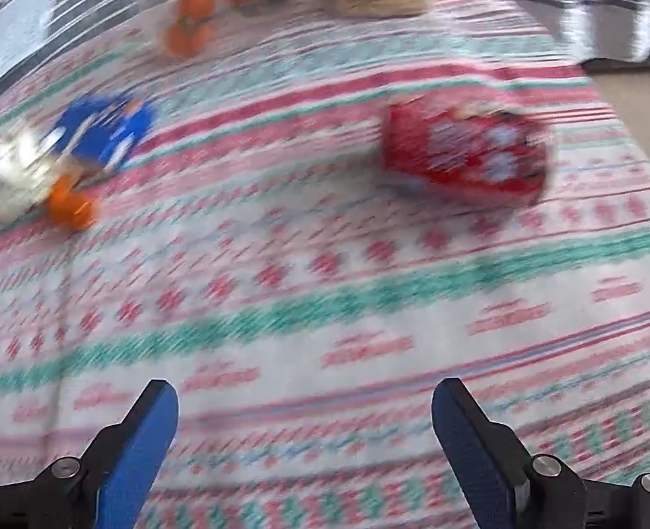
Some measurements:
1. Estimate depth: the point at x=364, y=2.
11.0in.
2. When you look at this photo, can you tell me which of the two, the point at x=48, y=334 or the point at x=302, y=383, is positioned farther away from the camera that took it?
The point at x=48, y=334.
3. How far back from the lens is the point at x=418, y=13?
11.4in.
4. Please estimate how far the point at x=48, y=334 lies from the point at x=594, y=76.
38.2in.
